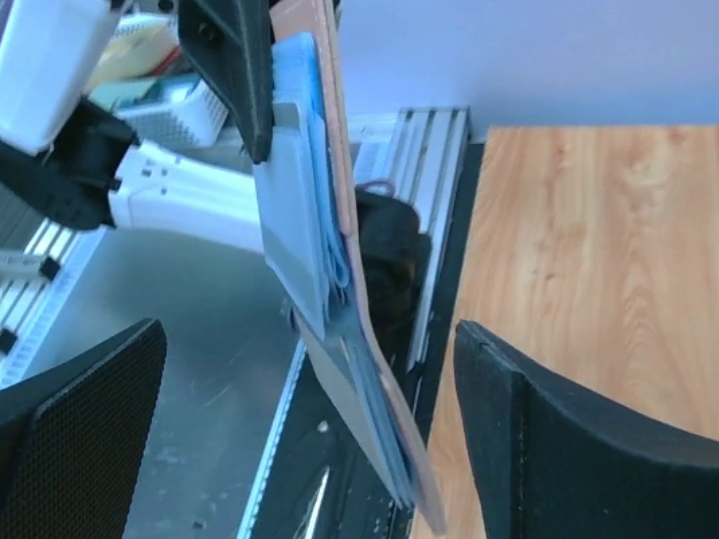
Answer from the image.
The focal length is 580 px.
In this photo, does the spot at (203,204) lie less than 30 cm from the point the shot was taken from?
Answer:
no
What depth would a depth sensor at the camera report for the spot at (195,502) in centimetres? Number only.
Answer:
52.8
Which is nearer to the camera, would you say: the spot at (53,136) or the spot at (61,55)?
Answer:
spot at (61,55)
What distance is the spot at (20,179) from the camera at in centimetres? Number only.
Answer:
43.5
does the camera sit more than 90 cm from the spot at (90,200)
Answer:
no
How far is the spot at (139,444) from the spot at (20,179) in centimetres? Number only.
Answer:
39.0
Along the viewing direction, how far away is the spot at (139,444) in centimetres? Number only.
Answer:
12.9
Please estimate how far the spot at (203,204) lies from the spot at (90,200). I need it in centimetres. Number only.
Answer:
9.0
